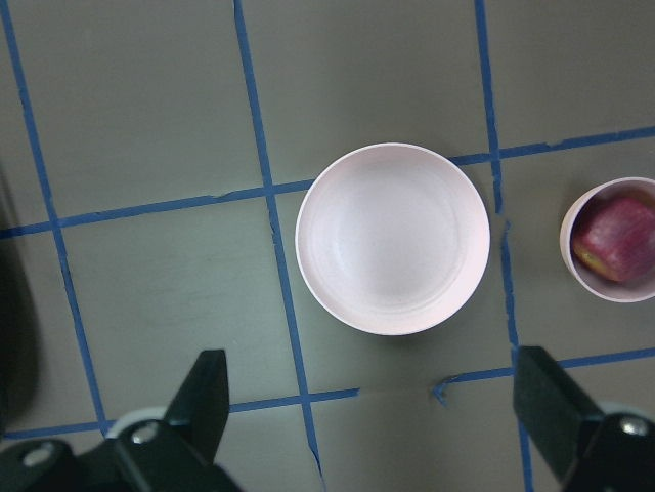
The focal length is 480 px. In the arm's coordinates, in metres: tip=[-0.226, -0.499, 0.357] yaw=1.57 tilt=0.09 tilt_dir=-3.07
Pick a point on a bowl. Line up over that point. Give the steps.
Bowl: at (392, 226)
Going straight down, the gripper lands at: (356, 240)
Error right in the image ≈ 0.038 m
Error up in the image ≈ 0.014 m
Image right, in the arm's axes = (cos(yaw), sin(yaw)) = (cos(1.57), sin(1.57)) = (0.001, 1.000)
Image up, in the arm's axes = (-sin(yaw), cos(yaw)) = (-1.000, 0.001)
Move = error right * image right + error up * image up = 0.038 * (0.001, 1.000) + 0.014 * (-1.000, 0.001) = (-0.014, 0.038) m
Goal = tip + move = (-0.226, -0.499) + (-0.014, 0.038) = (-0.240, -0.461) m
Distance to move = sqrt((-0.014)^2 + 0.038^2) = 0.040 m
Lined up already (within 0.02 m)? 0.040 >= 0.02, so no
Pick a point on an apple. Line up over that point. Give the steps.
Apple: at (612, 236)
Going straight down, the gripper lands at: (356, 240)
Error right in the image ≈ 0.235 m
Error up in the image ≈ 0.006 m
Image right, in the arm's axes = (cos(yaw), sin(yaw)) = (cos(1.57), sin(1.57)) = (0.001, 1.000)
Image up, in the arm's axes = (-sin(yaw), cos(yaw)) = (-1.000, 0.001)
Move = error right * image right + error up * image up = 0.235 * (0.001, 1.000) + 0.006 * (-1.000, 0.001) = (-0.006, 0.235) m
Goal = tip + move = (-0.226, -0.499) + (-0.006, 0.235) = (-0.232, -0.264) m
Distance to move = sqrt((-0.006)^2 + 0.235^2) = 0.235 m
Lined up already (within 0.02 m)? 0.235 >= 0.02, so no
